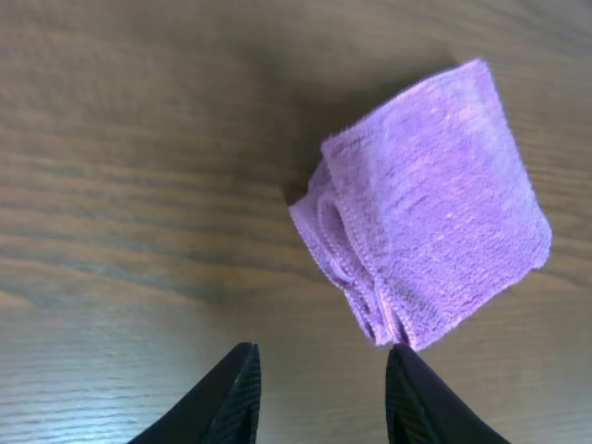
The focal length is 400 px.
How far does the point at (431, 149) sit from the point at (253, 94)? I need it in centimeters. Roughly 10.7 centimeters.
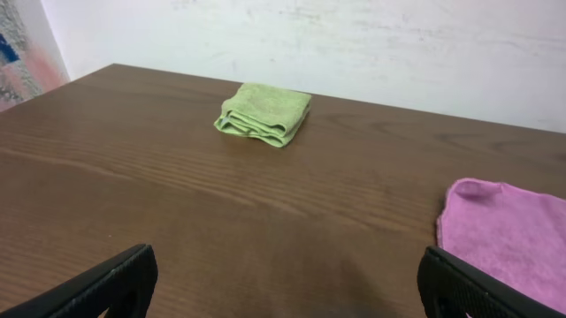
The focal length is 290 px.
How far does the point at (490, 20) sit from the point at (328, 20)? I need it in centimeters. Roughly 28.9 centimeters.
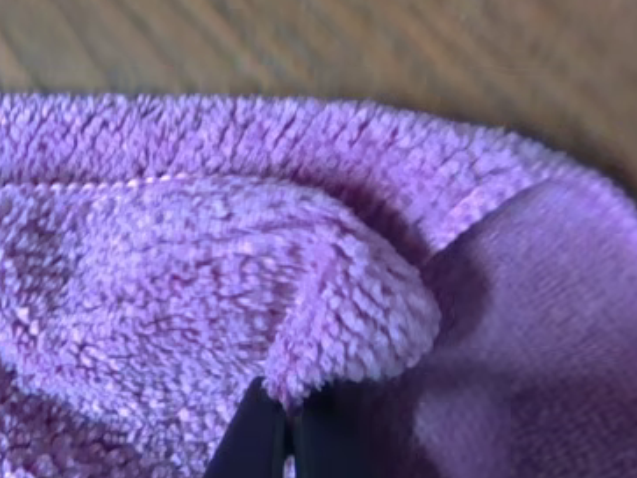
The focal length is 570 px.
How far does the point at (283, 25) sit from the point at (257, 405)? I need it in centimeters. Roughly 7.0 centimeters.
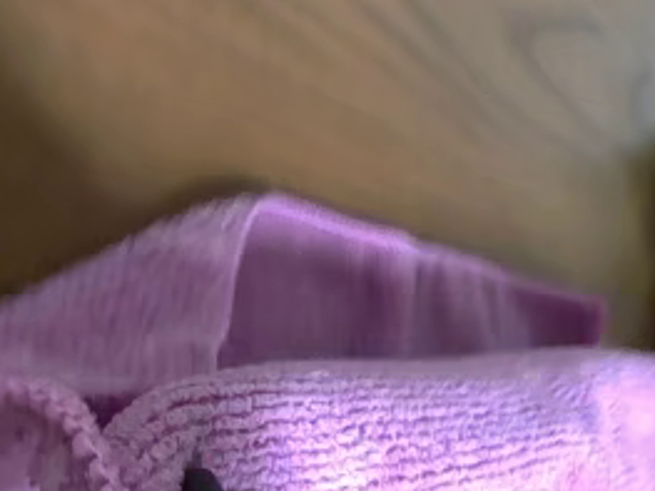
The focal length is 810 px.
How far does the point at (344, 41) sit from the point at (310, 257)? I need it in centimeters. Roughly 7.8 centimeters.
